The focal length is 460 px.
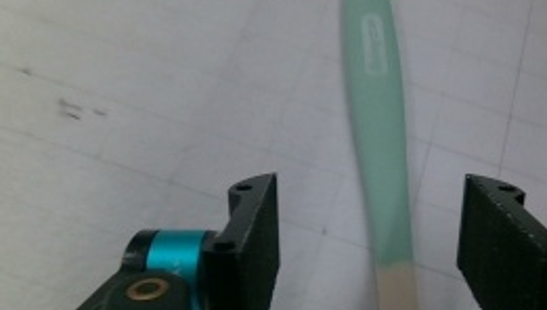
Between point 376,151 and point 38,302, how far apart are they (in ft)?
0.350

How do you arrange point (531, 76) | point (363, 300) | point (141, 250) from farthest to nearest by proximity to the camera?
point (531, 76) → point (363, 300) → point (141, 250)

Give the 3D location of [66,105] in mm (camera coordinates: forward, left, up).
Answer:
(156, 66, 15)

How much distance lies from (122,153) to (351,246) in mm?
76

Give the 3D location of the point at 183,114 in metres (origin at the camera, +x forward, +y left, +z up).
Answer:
(0.153, 0.028, 0.013)

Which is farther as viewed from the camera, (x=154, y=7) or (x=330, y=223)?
(x=154, y=7)

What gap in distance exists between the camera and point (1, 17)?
0.559 ft

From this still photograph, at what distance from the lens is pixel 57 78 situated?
0.160 meters

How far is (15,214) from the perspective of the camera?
142 millimetres

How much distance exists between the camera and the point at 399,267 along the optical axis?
12.9cm

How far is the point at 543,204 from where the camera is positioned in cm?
13.6

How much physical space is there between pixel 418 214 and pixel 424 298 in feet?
0.084

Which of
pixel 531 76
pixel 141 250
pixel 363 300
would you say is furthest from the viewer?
pixel 531 76

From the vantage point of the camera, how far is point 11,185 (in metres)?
0.145

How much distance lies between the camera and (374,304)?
0.126 m

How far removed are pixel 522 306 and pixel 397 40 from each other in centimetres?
11.3

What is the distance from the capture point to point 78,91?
15.8 centimetres

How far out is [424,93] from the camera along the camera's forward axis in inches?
6.03

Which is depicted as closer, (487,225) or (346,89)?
(487,225)

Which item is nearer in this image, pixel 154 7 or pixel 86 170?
pixel 86 170

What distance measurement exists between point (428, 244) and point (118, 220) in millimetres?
93

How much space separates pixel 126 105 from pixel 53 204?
0.123 ft

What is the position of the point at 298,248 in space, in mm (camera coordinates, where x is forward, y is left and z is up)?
(134, -8, -28)
